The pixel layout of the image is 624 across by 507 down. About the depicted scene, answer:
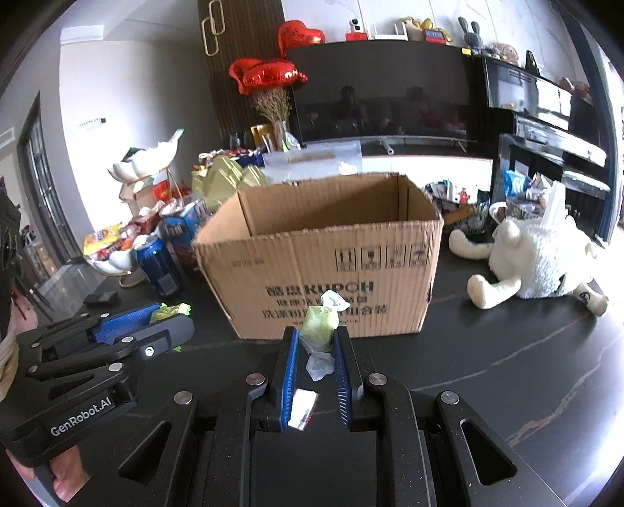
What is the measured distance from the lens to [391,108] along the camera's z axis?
1.245m

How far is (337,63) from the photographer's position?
109.5 cm

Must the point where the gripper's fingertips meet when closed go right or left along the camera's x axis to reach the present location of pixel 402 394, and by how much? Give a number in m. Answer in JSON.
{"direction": "right", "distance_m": 0.028}

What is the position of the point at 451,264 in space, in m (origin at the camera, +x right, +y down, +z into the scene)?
(0.228, -0.007, 0.358)

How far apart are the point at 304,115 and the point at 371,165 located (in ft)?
1.938

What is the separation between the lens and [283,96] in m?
1.254

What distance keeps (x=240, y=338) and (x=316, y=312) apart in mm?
207

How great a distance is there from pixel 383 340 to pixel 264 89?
4.920 feet

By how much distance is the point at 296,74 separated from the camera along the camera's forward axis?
3.452 feet

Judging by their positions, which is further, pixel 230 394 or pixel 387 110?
pixel 387 110

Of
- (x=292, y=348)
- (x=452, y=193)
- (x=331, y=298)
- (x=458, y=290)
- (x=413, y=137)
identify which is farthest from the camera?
(x=413, y=137)

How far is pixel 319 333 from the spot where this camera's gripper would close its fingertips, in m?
0.010

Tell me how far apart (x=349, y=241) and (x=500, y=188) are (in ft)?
5.371

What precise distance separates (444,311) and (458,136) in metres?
1.588

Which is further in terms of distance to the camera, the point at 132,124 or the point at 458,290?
the point at 132,124

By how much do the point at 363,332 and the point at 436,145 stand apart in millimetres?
1603

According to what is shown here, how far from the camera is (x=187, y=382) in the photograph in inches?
9.87

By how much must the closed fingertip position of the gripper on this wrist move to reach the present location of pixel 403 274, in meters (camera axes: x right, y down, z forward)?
(0.078, -0.031, 0.079)

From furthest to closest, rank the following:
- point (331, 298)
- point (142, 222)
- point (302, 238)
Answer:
1. point (142, 222)
2. point (302, 238)
3. point (331, 298)

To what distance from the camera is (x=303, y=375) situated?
248 mm

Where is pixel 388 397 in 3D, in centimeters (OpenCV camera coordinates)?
(2.3, 4.2, 6.8)

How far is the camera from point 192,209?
1.254 feet

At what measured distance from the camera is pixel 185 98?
7.500ft

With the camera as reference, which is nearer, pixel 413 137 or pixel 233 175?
pixel 233 175

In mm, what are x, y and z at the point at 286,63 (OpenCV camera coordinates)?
(-171, -1175, 997)

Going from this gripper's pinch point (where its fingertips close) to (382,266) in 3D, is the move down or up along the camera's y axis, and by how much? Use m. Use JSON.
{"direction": "up", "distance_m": 0.038}

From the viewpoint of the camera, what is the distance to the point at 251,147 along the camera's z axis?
5.041 feet
